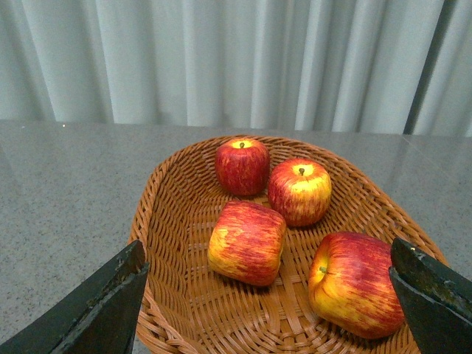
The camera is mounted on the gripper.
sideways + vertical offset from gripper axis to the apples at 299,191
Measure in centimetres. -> It's 5.6 centimetres to the right and 8.8 centimetres down.
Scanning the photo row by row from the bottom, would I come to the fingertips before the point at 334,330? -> No.
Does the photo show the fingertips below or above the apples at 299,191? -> The fingertips appear below the apples at 299,191 in the photo.
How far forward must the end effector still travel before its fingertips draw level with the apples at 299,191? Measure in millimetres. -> The apples at 299,191: 176 millimetres.
